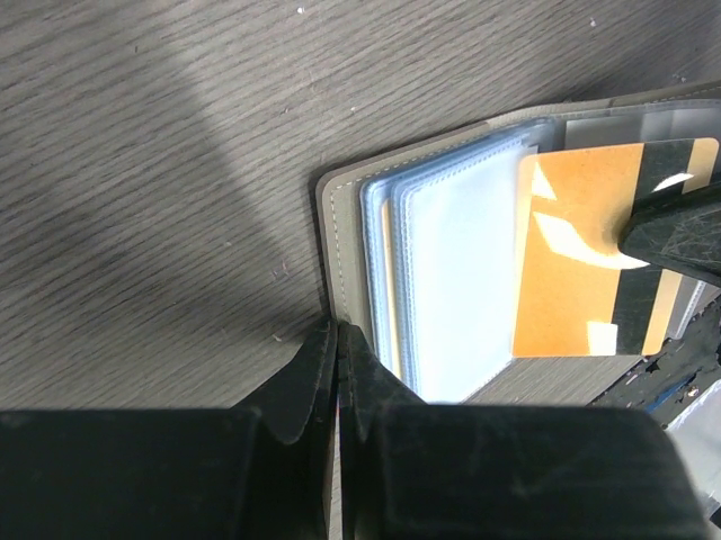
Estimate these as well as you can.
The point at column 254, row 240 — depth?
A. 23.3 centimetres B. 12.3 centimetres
B
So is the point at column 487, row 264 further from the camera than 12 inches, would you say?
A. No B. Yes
A
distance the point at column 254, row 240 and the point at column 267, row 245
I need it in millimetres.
4 millimetres
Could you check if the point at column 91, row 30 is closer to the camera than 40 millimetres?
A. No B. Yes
A
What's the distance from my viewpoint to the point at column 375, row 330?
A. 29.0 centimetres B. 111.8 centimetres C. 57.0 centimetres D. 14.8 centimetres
D
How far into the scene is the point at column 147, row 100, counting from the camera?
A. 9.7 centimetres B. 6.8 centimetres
A
